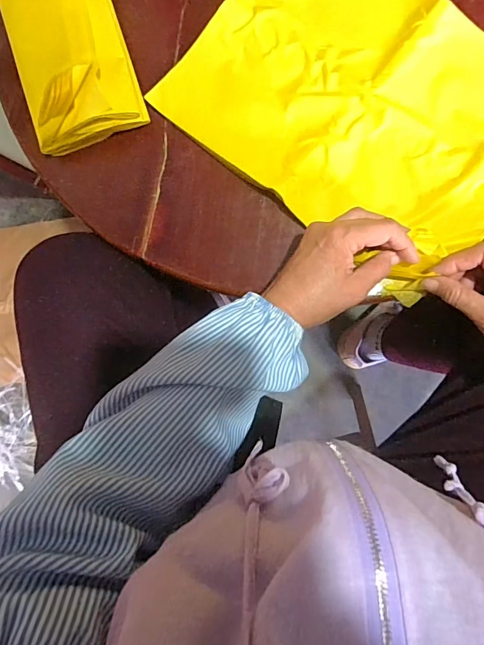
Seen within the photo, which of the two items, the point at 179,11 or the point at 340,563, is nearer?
the point at 340,563

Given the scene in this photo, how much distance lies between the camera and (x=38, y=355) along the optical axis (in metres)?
0.40

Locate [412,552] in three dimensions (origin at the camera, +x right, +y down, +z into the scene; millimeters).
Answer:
(78, 101, 197)

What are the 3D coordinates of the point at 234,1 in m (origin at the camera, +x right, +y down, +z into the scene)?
(-0.008, -0.336, 0.378)

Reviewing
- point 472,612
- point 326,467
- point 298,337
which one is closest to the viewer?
point 472,612

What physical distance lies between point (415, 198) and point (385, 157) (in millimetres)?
50

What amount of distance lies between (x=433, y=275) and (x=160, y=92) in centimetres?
32.8

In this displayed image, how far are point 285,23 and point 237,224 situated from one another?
21.4 centimetres

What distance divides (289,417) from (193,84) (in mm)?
697

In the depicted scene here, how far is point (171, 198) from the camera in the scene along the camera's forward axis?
1.327 ft

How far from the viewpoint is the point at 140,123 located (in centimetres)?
39.7

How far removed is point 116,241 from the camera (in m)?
0.42

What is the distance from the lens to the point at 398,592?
0.625ft

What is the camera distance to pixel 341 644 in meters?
0.18

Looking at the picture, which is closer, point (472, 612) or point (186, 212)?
point (472, 612)

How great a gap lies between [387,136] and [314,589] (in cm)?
36.4

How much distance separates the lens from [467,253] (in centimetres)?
33.6

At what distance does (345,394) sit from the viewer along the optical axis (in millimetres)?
871

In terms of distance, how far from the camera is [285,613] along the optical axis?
184 mm

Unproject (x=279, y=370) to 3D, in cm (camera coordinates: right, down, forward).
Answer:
(3.1, 3.4, 32.8)

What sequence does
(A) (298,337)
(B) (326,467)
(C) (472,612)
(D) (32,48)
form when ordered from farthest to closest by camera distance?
(D) (32,48)
(A) (298,337)
(B) (326,467)
(C) (472,612)

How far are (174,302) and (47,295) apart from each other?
0.13 meters

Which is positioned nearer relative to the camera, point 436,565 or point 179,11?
point 436,565
